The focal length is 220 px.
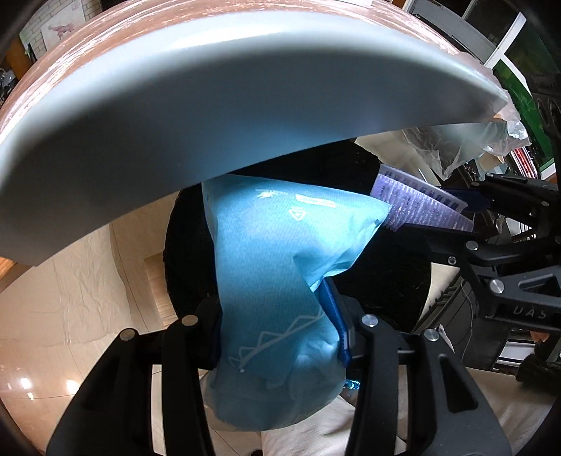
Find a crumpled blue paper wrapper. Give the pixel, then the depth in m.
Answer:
(280, 253), 0.075 m

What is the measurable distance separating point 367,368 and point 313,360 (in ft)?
0.066

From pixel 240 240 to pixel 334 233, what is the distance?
0.038m

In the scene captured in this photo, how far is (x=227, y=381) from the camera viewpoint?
6.2 centimetres

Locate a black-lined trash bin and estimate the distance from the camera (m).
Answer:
(382, 280), 0.159 m

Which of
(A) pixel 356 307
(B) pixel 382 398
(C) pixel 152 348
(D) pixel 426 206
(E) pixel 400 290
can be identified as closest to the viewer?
(B) pixel 382 398

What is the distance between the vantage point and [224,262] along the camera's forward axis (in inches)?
2.99

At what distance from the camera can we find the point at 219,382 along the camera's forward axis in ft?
0.209

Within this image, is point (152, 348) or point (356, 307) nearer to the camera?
point (152, 348)

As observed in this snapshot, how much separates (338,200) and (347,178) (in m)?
0.084

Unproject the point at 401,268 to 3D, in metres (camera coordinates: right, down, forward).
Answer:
(0.102, 0.033, 0.156)

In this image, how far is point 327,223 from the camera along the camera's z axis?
0.285 ft

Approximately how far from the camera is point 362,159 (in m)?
0.169

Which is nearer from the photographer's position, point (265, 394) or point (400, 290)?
point (265, 394)

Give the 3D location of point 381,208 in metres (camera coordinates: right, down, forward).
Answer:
(0.051, -0.010, 0.098)

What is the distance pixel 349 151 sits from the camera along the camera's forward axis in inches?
6.75

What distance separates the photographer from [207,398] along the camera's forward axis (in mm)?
64

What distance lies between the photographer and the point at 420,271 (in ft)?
0.496
